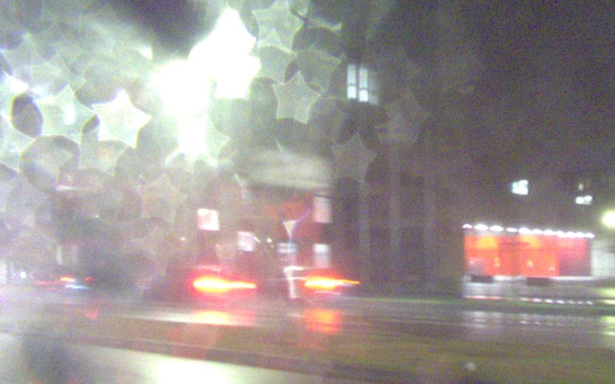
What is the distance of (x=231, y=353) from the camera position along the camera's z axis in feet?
32.9

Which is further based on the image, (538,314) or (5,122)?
(5,122)

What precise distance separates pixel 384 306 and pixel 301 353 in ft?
52.7

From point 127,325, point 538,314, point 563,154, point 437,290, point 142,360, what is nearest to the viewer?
point 142,360

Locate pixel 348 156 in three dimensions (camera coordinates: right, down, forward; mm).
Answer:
(700, -566, 11609)

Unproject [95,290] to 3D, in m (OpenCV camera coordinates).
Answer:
(-11.30, 5.15, 37.11)

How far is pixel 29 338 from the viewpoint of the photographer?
14.1 metres

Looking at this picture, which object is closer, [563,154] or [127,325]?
[127,325]

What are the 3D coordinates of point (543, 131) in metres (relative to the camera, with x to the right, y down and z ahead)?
(8.09, -2.01, 23.39)

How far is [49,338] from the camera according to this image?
44.6 feet

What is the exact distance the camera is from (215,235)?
50.4m

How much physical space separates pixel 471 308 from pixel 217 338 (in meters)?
13.0

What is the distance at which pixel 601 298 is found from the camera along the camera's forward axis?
27771mm

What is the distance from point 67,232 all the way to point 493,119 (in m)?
44.1

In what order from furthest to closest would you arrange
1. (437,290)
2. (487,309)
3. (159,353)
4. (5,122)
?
(5,122)
(437,290)
(487,309)
(159,353)

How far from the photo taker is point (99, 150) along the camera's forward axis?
45890 mm

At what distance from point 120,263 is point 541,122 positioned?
3841 centimetres

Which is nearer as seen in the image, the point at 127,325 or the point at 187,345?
the point at 187,345

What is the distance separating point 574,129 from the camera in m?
21.0

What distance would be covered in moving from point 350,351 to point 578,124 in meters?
14.1

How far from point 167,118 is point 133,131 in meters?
4.34

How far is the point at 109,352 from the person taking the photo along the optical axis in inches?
455

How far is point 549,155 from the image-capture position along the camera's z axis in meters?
24.1
